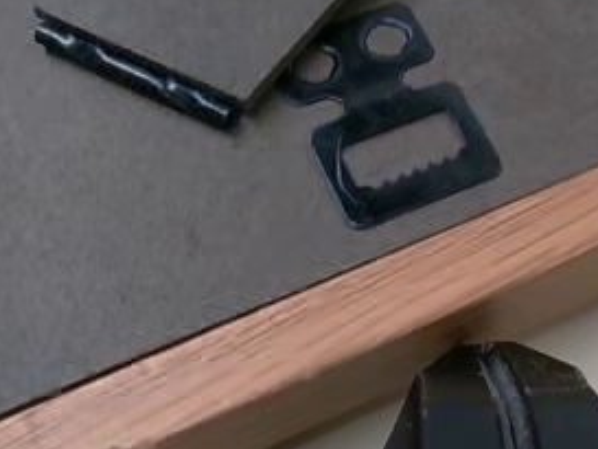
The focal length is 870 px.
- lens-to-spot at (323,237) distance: 4 inches
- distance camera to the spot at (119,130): 4 inches
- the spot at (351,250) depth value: 4 inches
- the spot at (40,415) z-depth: 4 inches
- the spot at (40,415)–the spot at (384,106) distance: 2 inches
